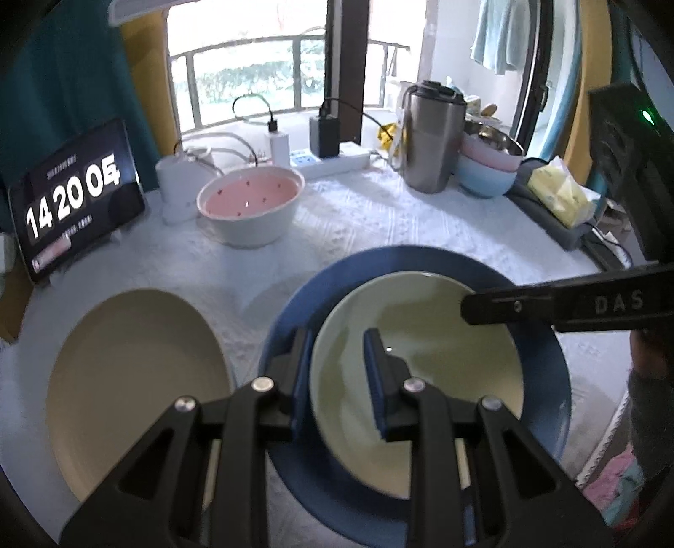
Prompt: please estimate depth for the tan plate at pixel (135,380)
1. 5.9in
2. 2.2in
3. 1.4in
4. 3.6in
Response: 1

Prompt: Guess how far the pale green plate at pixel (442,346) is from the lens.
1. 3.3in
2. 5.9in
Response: 2

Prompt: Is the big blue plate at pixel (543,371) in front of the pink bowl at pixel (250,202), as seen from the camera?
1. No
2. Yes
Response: 2

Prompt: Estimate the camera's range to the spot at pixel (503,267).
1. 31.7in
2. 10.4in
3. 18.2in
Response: 2

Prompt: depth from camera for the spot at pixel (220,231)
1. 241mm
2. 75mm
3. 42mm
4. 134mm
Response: 1

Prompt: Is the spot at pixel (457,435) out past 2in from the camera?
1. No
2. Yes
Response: 2

